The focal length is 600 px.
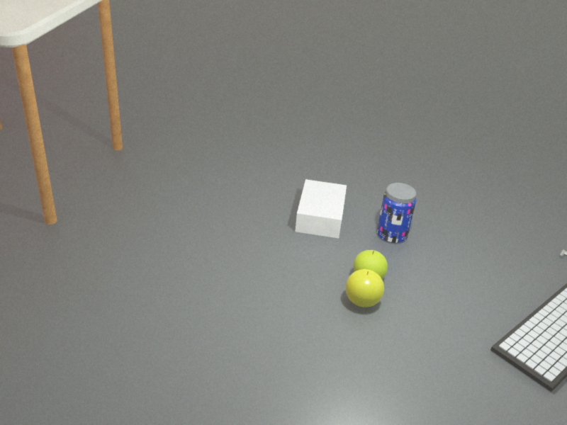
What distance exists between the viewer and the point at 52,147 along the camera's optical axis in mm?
1722

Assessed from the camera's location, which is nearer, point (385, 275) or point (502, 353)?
point (502, 353)

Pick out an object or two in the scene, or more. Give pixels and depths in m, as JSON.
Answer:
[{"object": "box", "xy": [321, 209], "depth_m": 1.458}, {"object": "jar", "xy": [396, 212], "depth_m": 1.406}]

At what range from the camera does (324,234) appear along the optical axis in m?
1.459

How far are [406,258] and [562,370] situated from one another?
41.0 centimetres

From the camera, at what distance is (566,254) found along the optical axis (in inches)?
57.64

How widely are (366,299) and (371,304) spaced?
0.023m

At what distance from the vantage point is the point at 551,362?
1.153m

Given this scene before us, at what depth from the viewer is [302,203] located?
1472 millimetres

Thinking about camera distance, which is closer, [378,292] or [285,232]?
[378,292]

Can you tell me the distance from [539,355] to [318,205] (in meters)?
0.588

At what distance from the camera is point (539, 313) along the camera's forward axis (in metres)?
1.266

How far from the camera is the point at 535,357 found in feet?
3.809

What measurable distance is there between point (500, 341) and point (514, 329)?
0.054m

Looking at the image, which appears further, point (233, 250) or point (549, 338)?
point (233, 250)

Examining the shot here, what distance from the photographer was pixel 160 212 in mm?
1499

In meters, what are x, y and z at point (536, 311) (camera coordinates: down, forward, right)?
(0.209, 1.274, 0.536)

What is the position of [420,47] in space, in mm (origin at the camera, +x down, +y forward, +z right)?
(-730, 2668, 607)
